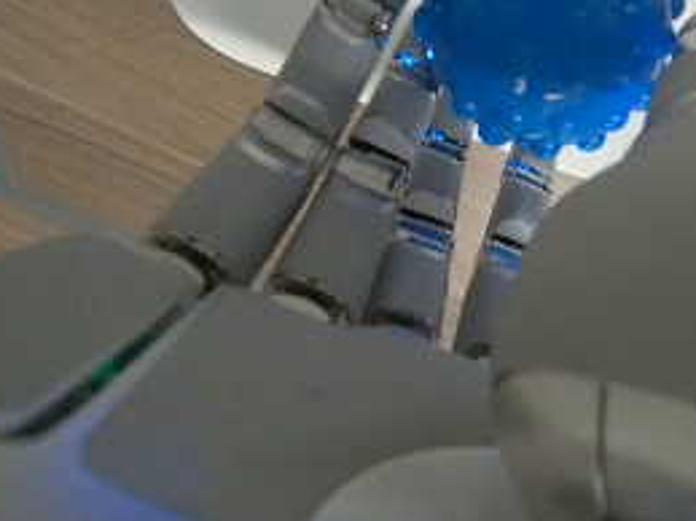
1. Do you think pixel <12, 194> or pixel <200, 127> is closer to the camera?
Pretty sure it's pixel <200, 127>.
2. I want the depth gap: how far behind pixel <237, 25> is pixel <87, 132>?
Approximately 117 millimetres.
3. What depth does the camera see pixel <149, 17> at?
About 265 millimetres.
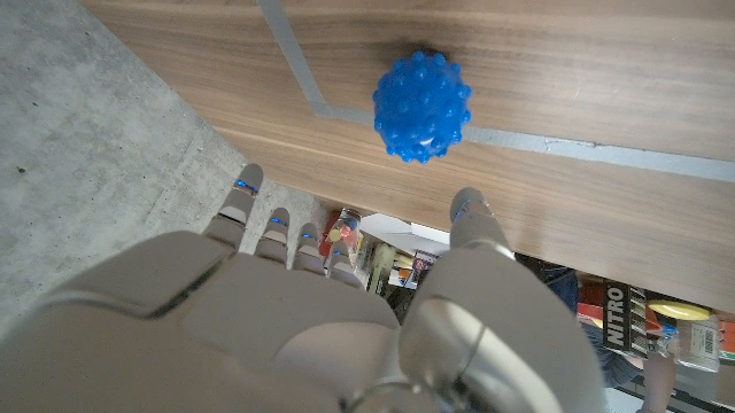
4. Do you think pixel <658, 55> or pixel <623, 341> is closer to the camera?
Pretty sure it's pixel <658, 55>.
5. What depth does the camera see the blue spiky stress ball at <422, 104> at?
About 139 millimetres.
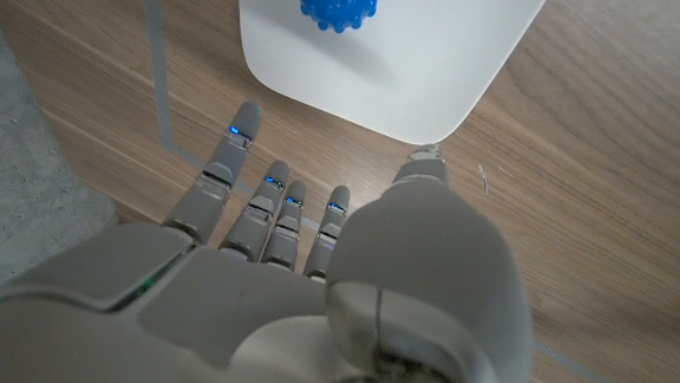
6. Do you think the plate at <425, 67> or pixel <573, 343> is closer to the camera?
Pretty sure it's the plate at <425, 67>.
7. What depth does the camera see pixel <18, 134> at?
About 394 millimetres.
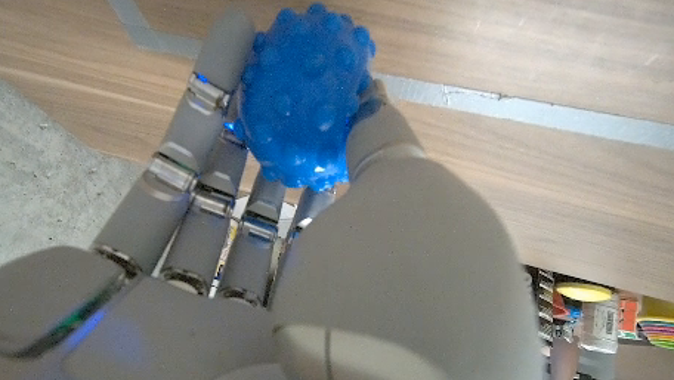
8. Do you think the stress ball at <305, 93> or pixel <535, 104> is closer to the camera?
Pretty sure it's the stress ball at <305, 93>.
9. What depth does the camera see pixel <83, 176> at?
About 450 millimetres.
